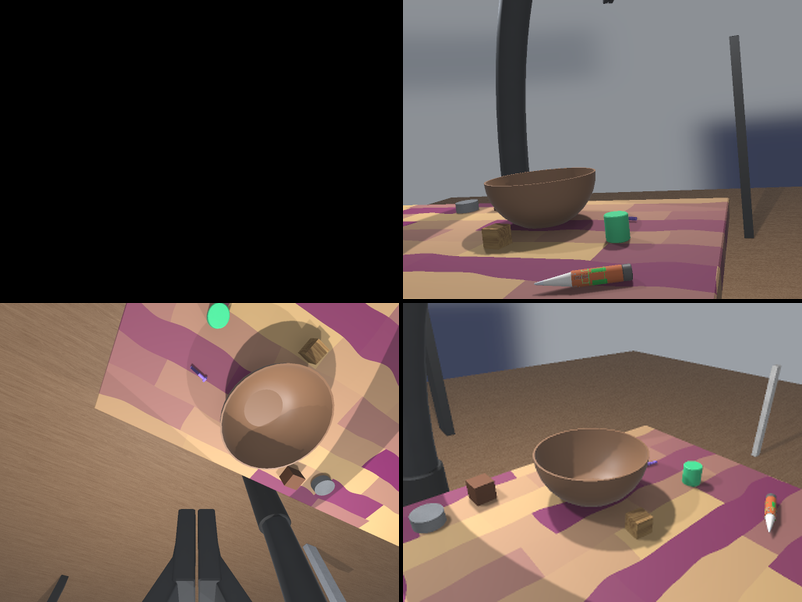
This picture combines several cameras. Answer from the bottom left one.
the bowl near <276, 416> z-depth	44.7 cm.
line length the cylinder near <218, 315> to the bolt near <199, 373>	9.9 cm.
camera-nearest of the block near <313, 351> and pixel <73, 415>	The block near <313, 351>.
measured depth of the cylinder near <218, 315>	32.8 cm.
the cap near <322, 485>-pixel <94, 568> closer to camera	The cap near <322, 485>.
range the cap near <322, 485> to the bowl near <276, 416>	22.4 cm.
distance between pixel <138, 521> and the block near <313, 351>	175.4 cm.
